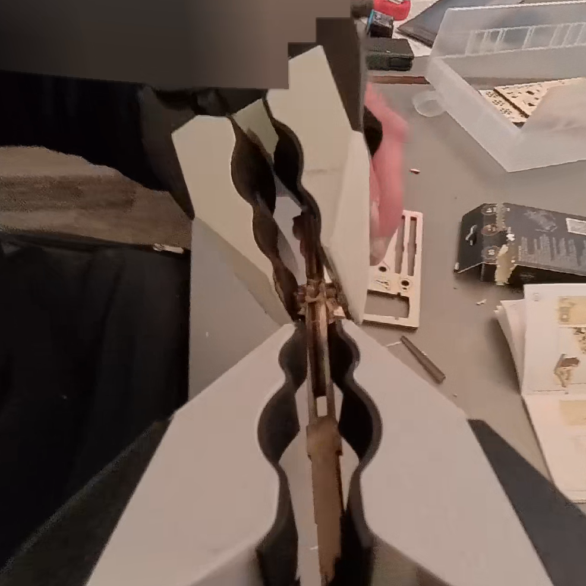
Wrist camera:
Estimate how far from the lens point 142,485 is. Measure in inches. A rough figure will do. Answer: Relative to the camera, point 142,485 sits at a depth of 3 in.
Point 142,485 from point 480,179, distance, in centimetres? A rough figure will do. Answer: The estimated distance from point 480,179 to point 142,485 is 58 cm.
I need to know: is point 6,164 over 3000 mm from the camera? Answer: No.
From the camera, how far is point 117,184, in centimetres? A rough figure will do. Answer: Point 117,184 has a depth from the camera of 171 cm.
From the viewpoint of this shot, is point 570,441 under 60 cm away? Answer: Yes.
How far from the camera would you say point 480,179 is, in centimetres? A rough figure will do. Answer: The distance from the camera to point 480,179 is 57 cm.
